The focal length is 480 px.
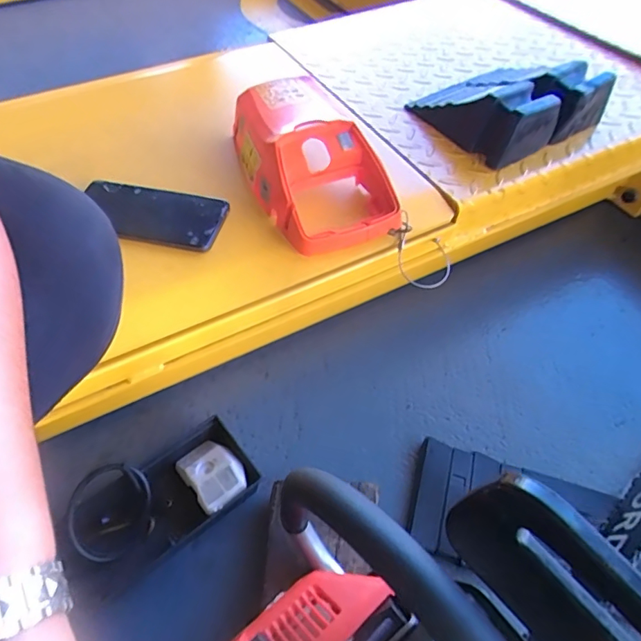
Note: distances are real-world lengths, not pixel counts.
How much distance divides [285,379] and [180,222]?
0.786ft

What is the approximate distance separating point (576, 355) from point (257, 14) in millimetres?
1269

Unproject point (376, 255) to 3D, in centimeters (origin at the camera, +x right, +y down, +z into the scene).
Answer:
(5.9, -6.9, 51.0)

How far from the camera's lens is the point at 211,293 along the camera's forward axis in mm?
475

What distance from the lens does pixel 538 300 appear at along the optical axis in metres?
0.699

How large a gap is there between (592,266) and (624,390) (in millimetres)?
217

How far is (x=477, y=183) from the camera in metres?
0.553

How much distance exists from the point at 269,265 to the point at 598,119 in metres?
0.448

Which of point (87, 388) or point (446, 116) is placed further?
point (446, 116)

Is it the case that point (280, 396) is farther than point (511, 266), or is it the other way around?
point (511, 266)

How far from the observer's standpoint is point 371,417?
582 millimetres

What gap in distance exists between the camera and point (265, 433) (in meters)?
0.566

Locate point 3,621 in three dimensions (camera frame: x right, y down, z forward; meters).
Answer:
(-0.105, 0.099, 0.152)

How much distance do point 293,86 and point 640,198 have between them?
1.873ft

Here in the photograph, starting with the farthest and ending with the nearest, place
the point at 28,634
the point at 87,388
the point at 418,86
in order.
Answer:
the point at 418,86 → the point at 87,388 → the point at 28,634

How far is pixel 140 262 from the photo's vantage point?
466mm

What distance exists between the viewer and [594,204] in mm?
799

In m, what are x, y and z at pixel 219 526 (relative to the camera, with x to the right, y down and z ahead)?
(-0.109, 0.220, 0.505)

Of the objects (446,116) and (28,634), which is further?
(446,116)

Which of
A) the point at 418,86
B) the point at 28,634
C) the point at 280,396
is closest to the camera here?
the point at 28,634

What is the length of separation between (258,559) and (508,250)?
0.567m

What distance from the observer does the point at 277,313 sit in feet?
1.617

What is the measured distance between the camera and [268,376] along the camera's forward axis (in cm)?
61.9
